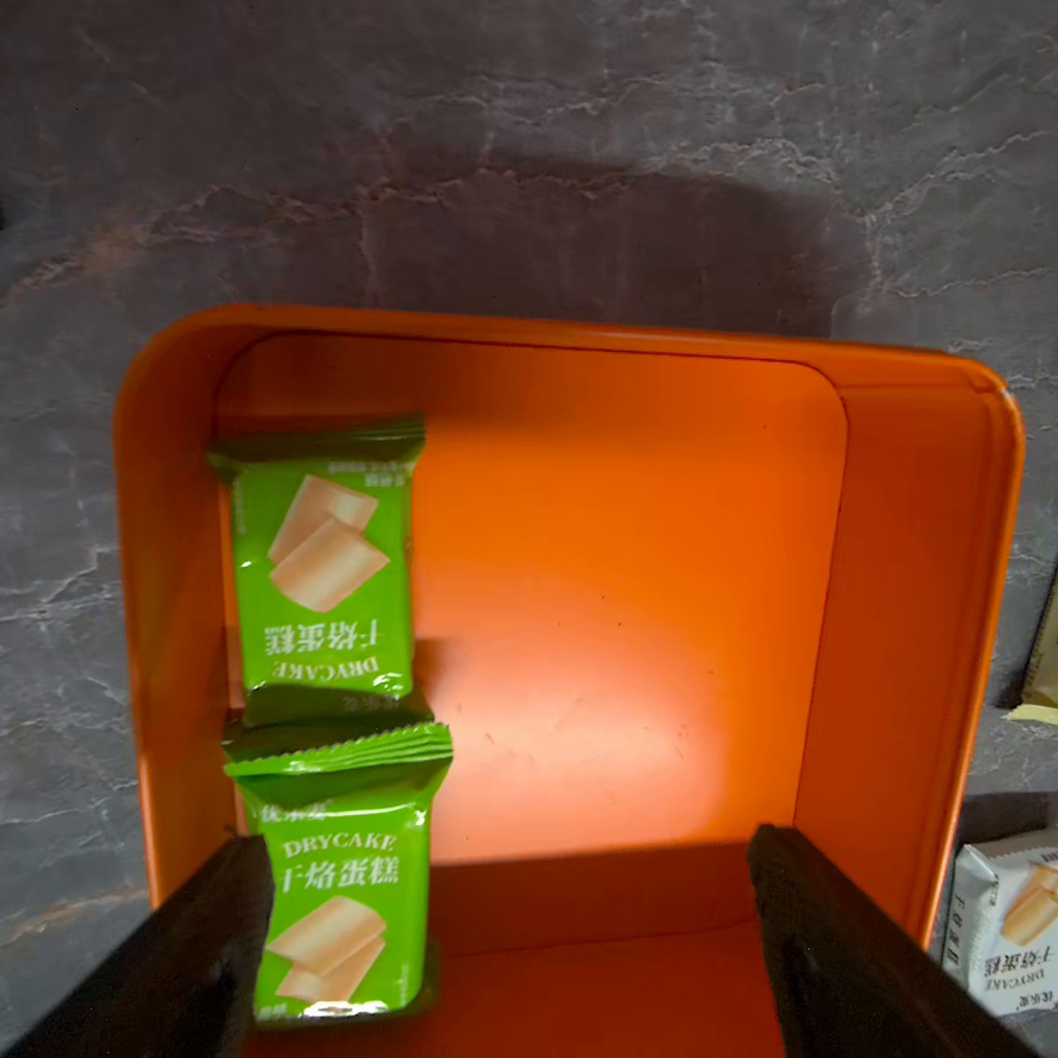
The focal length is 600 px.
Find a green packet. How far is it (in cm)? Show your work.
Pixel: (322, 490)
Edges: (316, 432), (330, 718)
Apparent span = √((330 − 316)² + (718 − 432)²) = 286 px
True span ≈ 7.0 cm
Distance from the camera = focal length × true span / apparent span = 600 × 7.0 / 286 = 14.7 cm
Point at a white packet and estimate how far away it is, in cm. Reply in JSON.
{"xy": [1022, 875], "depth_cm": 21.5}
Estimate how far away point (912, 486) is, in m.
0.159
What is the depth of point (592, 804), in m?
0.194
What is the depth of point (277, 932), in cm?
15.1
